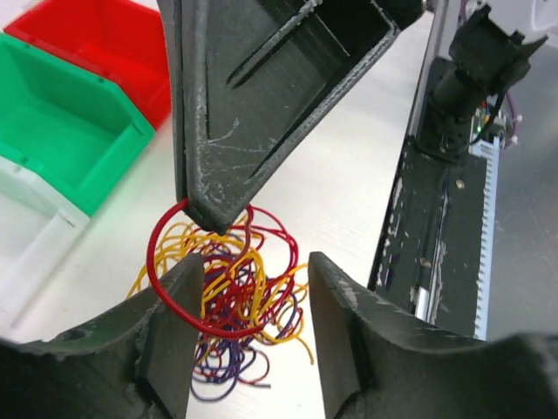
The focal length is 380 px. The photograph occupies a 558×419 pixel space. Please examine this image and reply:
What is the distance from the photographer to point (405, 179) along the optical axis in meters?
0.488

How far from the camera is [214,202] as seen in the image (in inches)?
3.51

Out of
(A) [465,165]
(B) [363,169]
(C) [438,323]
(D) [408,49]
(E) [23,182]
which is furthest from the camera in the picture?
(D) [408,49]

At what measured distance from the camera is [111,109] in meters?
0.392

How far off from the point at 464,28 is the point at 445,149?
0.146 m

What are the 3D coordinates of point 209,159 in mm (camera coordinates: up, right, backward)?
(12, -17, -90)

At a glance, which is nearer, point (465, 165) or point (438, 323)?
point (438, 323)

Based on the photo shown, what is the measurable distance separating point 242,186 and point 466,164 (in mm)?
497

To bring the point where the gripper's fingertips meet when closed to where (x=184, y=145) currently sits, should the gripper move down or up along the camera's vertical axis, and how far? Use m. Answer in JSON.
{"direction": "up", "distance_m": 0.035}

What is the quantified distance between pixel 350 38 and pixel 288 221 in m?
0.321

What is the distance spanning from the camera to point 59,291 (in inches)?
13.57

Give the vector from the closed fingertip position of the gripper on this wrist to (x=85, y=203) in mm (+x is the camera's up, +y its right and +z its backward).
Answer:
(24, -175, -201)

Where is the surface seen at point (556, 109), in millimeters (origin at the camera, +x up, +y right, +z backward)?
(157, 436, -611)

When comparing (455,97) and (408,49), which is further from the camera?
(408,49)

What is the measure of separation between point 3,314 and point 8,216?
115mm

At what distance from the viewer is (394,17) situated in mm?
112

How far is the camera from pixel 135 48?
47.4cm

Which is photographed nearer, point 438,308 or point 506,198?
point 438,308

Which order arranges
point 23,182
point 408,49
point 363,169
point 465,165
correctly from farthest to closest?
1. point 408,49
2. point 465,165
3. point 363,169
4. point 23,182

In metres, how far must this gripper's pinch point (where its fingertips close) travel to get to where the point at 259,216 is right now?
0.276

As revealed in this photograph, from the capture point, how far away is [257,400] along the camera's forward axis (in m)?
0.340

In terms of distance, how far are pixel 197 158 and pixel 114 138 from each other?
38.7cm

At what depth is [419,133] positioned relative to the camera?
1.697 feet

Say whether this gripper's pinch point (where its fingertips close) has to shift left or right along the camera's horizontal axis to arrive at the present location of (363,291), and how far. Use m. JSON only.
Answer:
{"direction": "right", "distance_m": 0.032}

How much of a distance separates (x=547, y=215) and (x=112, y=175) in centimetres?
53.8

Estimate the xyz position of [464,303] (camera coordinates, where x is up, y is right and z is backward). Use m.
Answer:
(-0.103, 0.203, -0.422)

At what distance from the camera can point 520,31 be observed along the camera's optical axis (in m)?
0.408
